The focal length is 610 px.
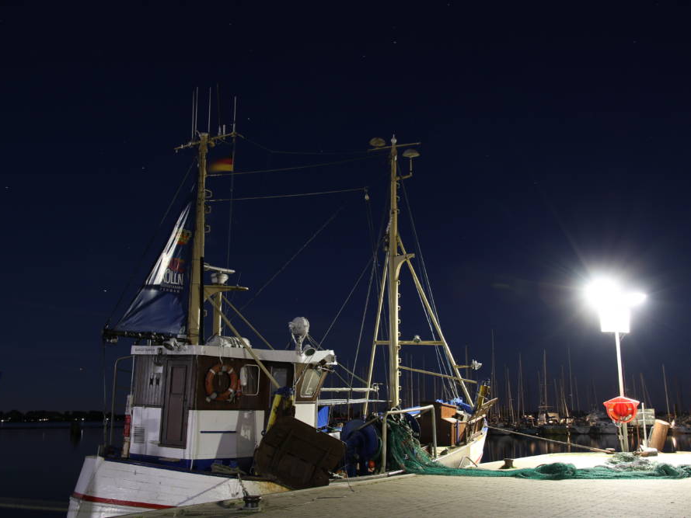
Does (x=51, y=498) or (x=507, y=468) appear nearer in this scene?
(x=507, y=468)

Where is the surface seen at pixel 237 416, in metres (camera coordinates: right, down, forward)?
(-2.27, 3.32, 12.87)

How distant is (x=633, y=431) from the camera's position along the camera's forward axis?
244 ft

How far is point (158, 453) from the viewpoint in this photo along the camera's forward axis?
12538 millimetres

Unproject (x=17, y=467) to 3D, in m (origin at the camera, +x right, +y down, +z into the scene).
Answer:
(-35.05, 22.27, 65.36)

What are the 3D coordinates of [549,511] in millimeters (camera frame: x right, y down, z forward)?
(2554, 3159, 7661)

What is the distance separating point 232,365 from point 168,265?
3030 millimetres

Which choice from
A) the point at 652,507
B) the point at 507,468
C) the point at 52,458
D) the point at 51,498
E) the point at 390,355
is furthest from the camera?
the point at 52,458

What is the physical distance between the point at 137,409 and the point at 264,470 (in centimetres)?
365

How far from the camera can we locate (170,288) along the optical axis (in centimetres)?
1410

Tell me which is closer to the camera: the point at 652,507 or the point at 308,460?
the point at 652,507

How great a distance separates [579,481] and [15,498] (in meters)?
44.9

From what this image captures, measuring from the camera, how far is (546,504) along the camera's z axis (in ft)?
27.0

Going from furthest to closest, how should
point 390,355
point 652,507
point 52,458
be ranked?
point 52,458
point 390,355
point 652,507

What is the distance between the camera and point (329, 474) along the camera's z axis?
37.6ft

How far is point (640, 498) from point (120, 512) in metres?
9.09

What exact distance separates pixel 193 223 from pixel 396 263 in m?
8.60

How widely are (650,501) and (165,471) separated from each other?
814cm

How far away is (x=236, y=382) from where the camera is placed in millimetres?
12846

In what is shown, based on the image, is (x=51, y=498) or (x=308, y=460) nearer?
(x=308, y=460)

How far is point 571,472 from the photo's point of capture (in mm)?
11258

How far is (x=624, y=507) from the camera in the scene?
791cm

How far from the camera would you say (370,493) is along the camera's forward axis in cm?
937
